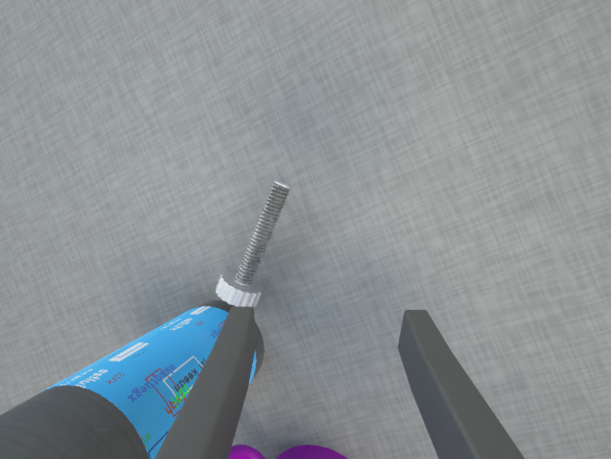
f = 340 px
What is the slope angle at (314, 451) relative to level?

85 degrees

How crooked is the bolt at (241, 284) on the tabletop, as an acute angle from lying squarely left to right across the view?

66 degrees

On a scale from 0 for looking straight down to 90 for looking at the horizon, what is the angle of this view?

15 degrees

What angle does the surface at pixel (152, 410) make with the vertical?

0 degrees

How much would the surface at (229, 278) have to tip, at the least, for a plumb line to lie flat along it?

2 degrees

